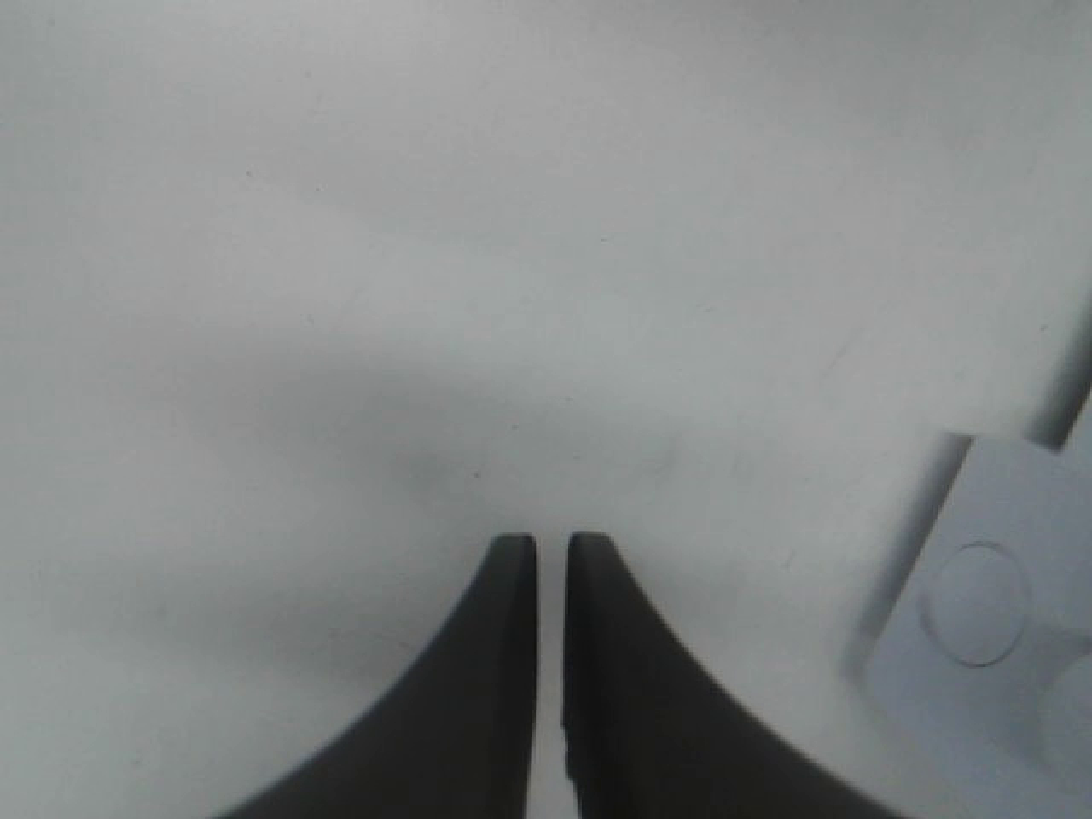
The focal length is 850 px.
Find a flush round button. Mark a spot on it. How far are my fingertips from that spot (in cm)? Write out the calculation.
Where the fingertips would meet: pixel (547, 598), depth ≈ 12.0 cm
Flush round button: pixel (976, 598), depth ≈ 26.4 cm
Ahead = object depth - fingertip depth = 26.4 - 12.0 = 14.4 cm
Right of the fingertips ≈ 13.2 cm
Down from the fingertips ≈ 3.7 cm
Total distance = √(ahead² + right² + down²) = √(14.4² + 13.2² + 3.7²) = 19.9 cm
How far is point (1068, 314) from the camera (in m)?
0.290
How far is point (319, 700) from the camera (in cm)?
26.7
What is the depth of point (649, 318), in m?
0.259
